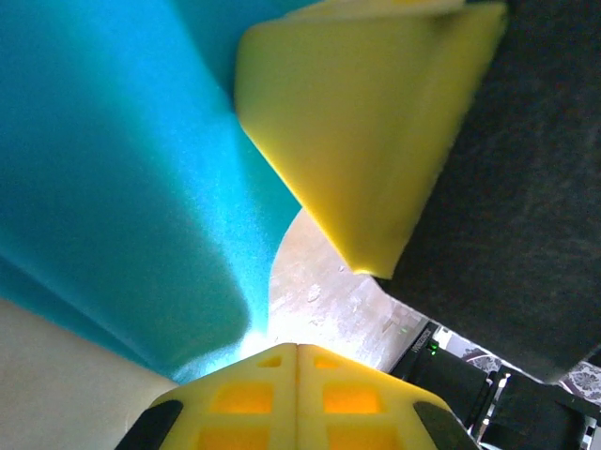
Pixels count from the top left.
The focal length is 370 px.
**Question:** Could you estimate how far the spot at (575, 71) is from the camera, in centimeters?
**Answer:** The camera is 3.1 centimeters from the spot at (575, 71).

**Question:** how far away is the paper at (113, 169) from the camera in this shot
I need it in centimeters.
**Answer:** I'd estimate 5.2 centimeters.

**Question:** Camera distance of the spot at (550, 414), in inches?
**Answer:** I'd say 11.4 inches.

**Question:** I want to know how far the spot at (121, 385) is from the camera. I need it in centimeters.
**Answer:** Roughly 6.9 centimeters.

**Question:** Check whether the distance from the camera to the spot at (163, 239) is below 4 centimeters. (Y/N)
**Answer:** N

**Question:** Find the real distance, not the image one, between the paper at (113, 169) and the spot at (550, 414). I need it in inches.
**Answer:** My estimate is 14.3 inches.

